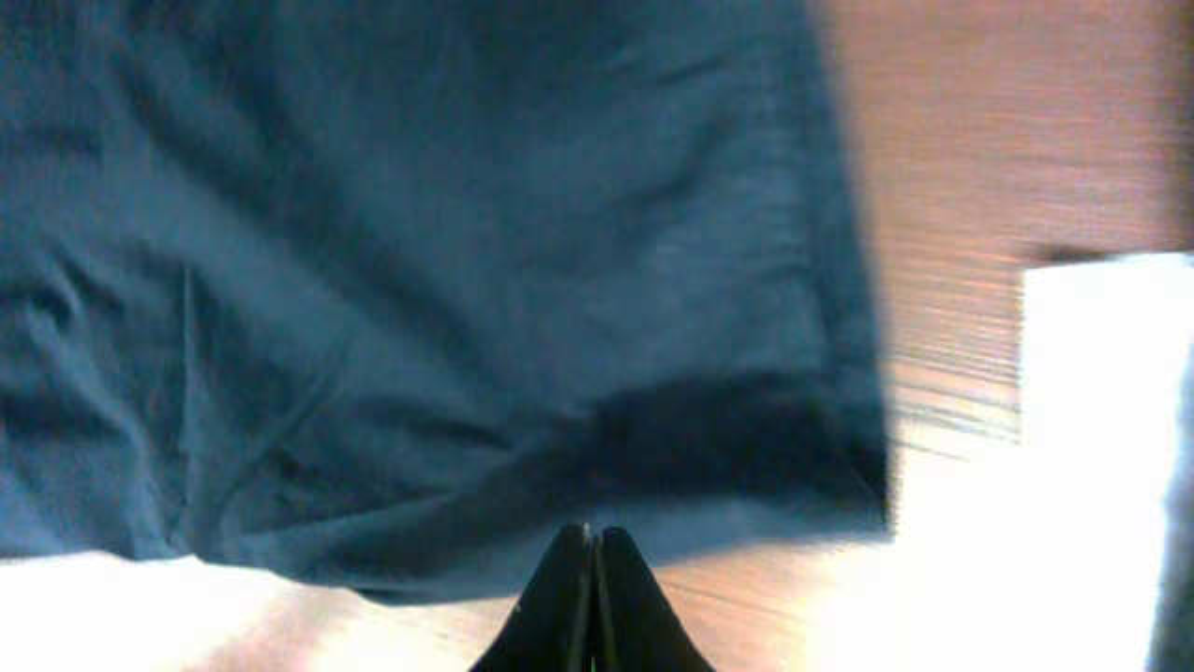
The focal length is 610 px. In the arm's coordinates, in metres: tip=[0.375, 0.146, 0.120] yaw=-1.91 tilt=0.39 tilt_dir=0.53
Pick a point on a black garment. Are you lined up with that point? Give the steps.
Black garment: at (437, 305)
Going straight down, the gripper lands at: (704, 368)
Error right in the image ≈ -0.109 m
Error up in the image ≈ 0.018 m
Image right, in the arm's axes = (cos(yaw), sin(yaw)) = (cos(-1.91), sin(-1.91)) = (-0.333, -0.943)
Image up, in the arm's axes = (-sin(yaw), cos(yaw)) = (0.943, -0.333)
Move = error right × image right + error up × image up = -0.109 × (-0.333, -0.943) + 0.018 × (0.943, -0.333) = (0.053, 0.097) m
New position = tip + move = (0.375, 0.146) + (0.053, 0.097) = (0.428, 0.243) m
Distance to move = √(0.053² + 0.097²) = 0.111 m
Lined up (within 0.02 m)? 0.111 ≥ 0.02, so no
